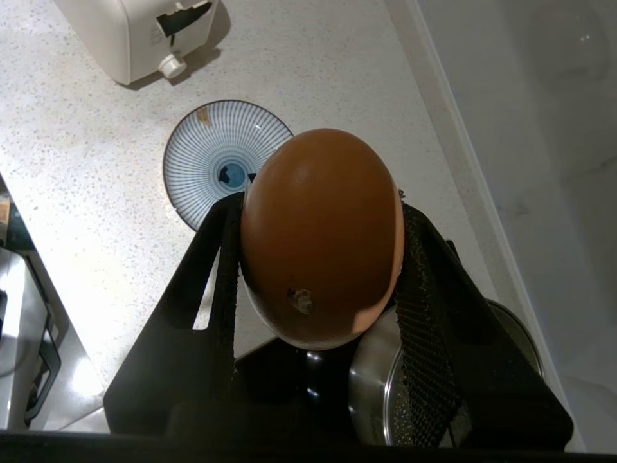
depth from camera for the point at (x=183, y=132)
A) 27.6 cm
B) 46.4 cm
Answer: B
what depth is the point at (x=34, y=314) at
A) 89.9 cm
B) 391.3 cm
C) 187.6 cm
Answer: A
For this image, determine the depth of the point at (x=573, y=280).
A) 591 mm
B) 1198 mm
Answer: A
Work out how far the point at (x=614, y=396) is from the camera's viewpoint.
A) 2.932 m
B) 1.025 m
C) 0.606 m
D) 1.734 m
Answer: C
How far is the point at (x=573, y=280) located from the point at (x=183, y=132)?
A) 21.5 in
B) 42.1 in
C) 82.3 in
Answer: A
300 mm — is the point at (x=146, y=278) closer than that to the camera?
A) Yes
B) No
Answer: B
